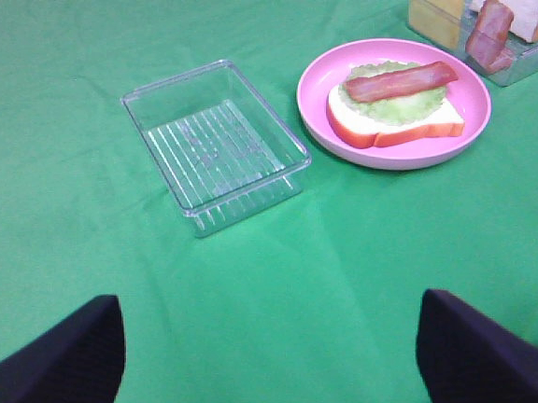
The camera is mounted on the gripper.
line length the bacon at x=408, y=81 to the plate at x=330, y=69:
9.8 cm
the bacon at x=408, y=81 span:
12.7 cm
